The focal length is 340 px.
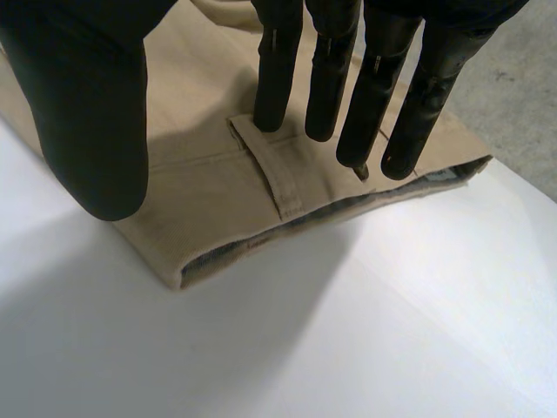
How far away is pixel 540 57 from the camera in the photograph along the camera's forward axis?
1.739ft

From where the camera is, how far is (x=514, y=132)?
1.912 feet

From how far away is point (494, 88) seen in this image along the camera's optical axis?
57.1 cm

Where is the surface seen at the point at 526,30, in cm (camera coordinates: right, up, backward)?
(38.8, 27.2, -52.6)

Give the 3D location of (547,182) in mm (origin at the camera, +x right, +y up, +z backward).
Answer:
(473, 41, -589)

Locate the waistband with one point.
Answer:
(210,219)

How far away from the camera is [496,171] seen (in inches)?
20.80

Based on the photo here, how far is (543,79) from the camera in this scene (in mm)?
540

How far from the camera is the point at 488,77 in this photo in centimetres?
56.9

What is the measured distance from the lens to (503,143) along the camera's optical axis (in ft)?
1.96

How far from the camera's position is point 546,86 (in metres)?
0.54
